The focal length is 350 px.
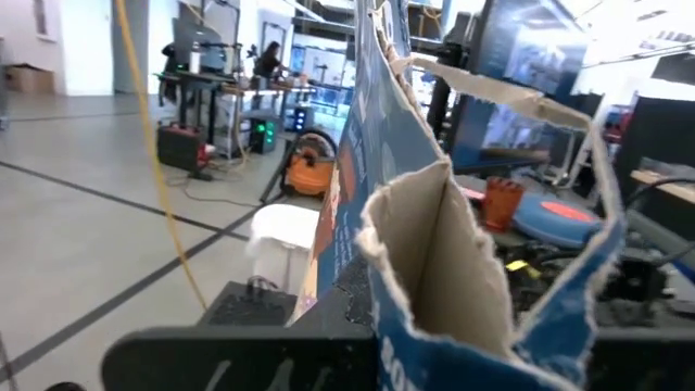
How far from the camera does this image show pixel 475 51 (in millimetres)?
682

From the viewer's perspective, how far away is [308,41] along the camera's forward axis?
513.1cm

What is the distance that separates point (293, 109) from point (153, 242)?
3408mm

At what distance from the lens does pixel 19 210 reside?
7.484ft

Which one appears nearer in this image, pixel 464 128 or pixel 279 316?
pixel 464 128

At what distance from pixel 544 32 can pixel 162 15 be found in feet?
18.378

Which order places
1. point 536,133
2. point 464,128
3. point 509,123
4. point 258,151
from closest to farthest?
point 464,128 < point 509,123 < point 536,133 < point 258,151

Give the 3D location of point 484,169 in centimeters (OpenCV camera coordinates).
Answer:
(34.2, -7.4, 89.3)

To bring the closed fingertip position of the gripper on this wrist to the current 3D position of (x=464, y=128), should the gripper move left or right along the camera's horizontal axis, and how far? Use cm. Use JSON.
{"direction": "right", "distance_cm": 23.5}

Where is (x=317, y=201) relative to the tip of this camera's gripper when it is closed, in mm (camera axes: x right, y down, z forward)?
(-345, 7, 3507)

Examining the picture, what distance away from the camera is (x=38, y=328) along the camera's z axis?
1491mm

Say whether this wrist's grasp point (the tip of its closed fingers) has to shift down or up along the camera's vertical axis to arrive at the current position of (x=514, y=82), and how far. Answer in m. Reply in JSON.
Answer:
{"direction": "up", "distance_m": 0.299}

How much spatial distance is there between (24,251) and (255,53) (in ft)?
12.078

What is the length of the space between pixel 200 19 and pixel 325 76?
184.1 cm

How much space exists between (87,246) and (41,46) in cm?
442.5

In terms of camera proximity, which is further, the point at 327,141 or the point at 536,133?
the point at 327,141

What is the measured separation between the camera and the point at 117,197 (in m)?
2.744

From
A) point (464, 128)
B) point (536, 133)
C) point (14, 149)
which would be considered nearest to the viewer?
point (464, 128)

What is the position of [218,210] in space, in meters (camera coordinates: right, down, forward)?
(-1.104, 0.095, 2.946)

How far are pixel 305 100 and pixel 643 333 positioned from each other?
543.9cm

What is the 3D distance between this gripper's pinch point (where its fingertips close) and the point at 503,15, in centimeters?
74.8

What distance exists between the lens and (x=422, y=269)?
0.262 ft

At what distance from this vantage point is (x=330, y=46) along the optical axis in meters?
5.125

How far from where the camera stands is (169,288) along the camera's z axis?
7.3 centimetres

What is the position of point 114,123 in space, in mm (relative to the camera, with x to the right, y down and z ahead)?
(-3106, -996, 4586)

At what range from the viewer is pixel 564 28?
90.1 cm

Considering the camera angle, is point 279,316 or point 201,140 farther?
point 201,140
